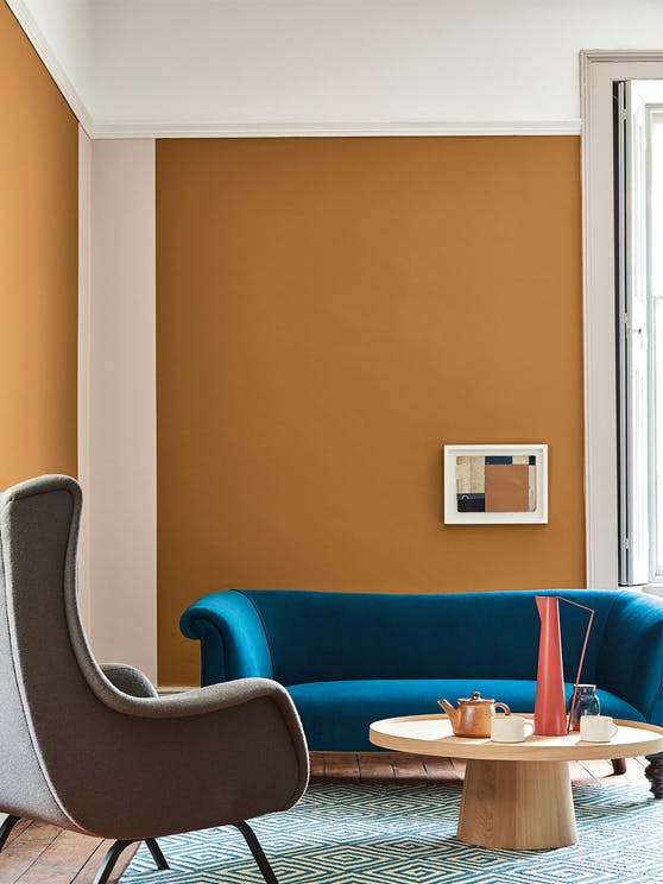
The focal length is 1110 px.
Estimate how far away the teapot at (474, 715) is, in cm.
345.7
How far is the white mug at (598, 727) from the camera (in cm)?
337.7
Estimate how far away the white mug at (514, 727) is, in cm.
332.4
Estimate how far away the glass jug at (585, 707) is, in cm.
354.7
